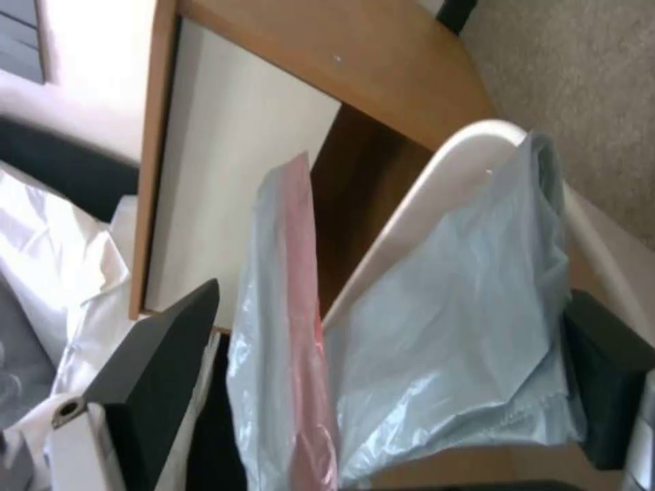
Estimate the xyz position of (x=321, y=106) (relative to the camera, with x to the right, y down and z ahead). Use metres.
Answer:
(-0.007, -0.103, 0.323)

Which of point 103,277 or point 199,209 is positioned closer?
point 199,209

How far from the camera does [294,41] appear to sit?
0.306 m

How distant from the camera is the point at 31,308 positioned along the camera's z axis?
2.022 ft

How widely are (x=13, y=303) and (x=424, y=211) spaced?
76.6 centimetres

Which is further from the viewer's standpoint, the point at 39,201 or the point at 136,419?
the point at 39,201

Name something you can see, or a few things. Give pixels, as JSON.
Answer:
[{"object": "bag", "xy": [437, 306]}]

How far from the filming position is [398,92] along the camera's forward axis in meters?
0.366

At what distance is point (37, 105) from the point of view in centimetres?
64.7

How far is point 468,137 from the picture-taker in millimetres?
167

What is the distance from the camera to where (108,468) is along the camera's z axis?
0.068 m

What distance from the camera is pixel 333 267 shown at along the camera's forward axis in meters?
0.732

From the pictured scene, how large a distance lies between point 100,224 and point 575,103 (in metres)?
0.821

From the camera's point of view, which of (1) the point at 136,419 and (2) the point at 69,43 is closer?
(1) the point at 136,419

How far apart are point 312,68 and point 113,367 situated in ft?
0.881

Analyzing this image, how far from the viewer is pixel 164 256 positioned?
0.422 metres

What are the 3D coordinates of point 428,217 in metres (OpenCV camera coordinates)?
(0.062, -0.014, 0.208)

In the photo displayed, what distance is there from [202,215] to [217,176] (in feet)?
0.169
